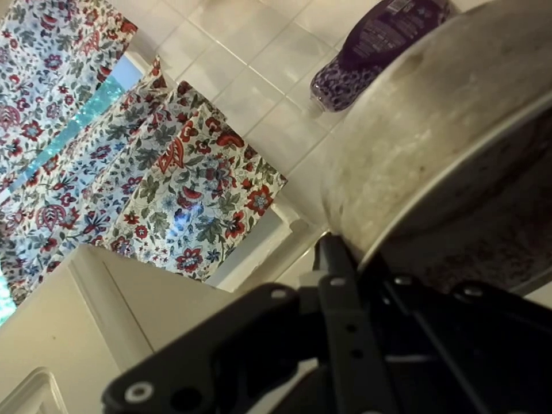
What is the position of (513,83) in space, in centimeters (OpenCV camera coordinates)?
(5.8, -3.0, 10.4)

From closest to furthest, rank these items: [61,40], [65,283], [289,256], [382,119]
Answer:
[382,119], [65,283], [289,256], [61,40]

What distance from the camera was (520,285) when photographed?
21.0 cm

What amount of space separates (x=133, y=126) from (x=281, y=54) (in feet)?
0.93

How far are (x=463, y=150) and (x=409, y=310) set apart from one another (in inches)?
1.69

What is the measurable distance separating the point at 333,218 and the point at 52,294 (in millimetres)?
253

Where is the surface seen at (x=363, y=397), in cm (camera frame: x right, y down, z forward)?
(1.5, 3.3, 7.3)

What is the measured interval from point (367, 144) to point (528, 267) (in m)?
0.13

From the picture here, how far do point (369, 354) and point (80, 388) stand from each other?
257 mm

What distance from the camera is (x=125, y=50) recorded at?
817mm

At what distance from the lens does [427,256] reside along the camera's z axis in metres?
0.22

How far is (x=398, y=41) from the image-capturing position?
56.4 cm

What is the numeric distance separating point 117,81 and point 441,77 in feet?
2.70

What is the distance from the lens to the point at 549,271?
0.676ft

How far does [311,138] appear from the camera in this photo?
2.141 feet

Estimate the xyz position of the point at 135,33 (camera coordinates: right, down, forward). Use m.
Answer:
(-0.267, -0.332, 0.805)

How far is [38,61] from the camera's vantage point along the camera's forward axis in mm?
911

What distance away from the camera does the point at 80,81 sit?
834 millimetres

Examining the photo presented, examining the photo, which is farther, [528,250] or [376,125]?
[528,250]

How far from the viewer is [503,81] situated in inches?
4.18

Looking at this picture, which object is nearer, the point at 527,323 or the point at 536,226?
the point at 527,323

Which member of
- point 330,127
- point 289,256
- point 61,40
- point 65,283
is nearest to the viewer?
point 65,283
